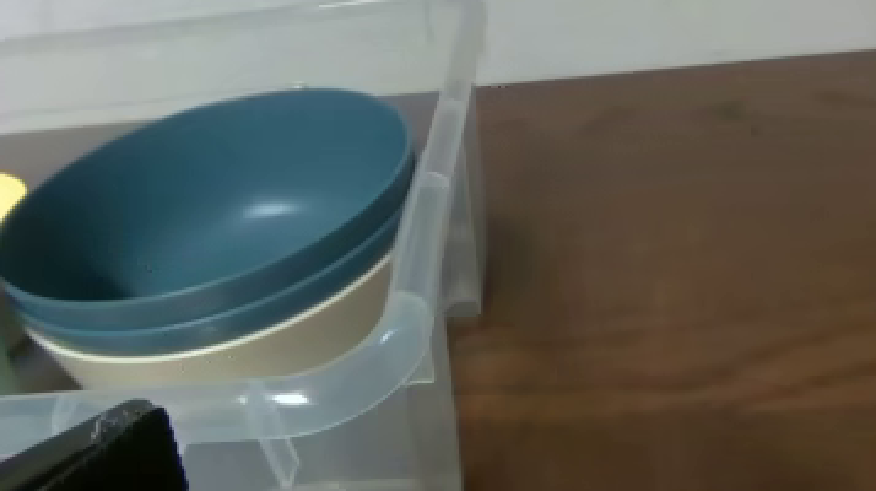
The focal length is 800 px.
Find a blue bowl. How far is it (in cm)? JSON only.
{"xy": [202, 212], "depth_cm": 38.1}
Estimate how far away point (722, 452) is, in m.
0.297
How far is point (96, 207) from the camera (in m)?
0.340
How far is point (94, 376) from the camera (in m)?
0.268
